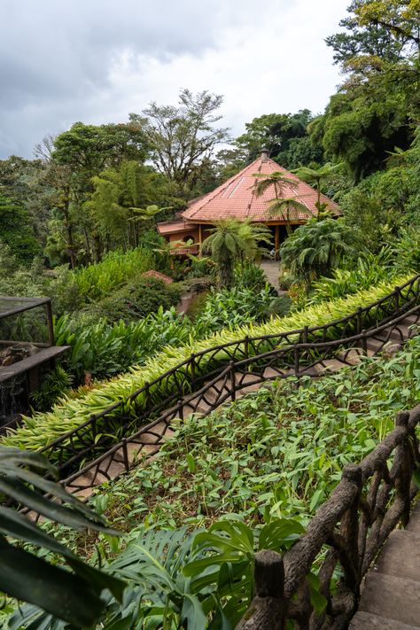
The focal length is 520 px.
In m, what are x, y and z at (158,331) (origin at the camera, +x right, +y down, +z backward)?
(-0.93, 0.30, -9.27)

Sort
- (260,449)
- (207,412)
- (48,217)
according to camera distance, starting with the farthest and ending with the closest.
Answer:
1. (48,217)
2. (207,412)
3. (260,449)

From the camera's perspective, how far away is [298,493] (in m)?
3.25

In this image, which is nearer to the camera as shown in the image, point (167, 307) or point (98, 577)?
point (98, 577)

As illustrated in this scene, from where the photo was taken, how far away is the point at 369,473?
6.33 feet

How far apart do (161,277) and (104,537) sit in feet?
40.2

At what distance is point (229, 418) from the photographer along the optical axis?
16.0ft

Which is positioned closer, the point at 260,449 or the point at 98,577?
the point at 98,577

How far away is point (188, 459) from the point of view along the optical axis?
3846 millimetres

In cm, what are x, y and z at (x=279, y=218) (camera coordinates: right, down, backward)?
(240, -333, -1791)

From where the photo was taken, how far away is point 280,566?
3.94ft

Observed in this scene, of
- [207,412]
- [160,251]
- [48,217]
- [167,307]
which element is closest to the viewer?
[207,412]

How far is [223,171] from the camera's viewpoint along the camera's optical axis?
32094 mm

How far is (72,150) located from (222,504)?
857 inches

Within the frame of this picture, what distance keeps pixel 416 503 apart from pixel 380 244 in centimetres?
870

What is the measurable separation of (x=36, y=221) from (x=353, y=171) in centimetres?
1645

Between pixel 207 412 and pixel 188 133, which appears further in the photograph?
pixel 188 133

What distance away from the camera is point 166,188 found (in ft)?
78.6

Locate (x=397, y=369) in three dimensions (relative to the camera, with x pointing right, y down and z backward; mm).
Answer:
(1650, 476, -4570)

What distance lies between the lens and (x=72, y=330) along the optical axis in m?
8.67

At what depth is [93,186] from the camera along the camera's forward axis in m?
22.8

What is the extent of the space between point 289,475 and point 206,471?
2.79 feet

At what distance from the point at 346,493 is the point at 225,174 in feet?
104
